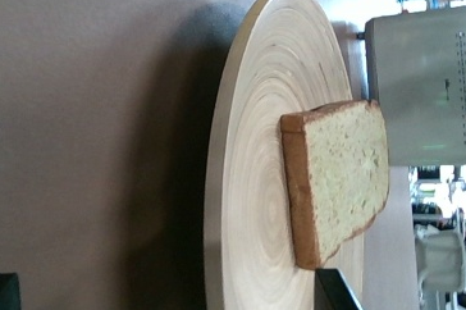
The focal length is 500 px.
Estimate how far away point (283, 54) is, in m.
0.357
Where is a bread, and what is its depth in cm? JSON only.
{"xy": [334, 144], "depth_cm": 40.7}
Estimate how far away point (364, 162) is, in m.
0.465
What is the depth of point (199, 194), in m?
0.275
